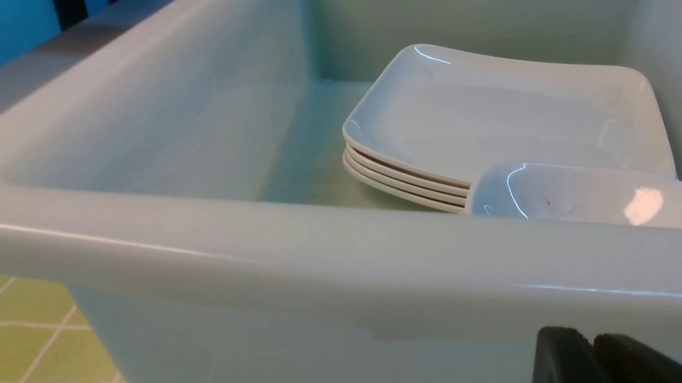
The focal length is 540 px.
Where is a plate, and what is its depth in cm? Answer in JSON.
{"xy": [460, 110], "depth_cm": 46.1}
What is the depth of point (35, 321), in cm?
31.3
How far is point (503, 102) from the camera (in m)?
0.48
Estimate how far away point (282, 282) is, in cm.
12.8
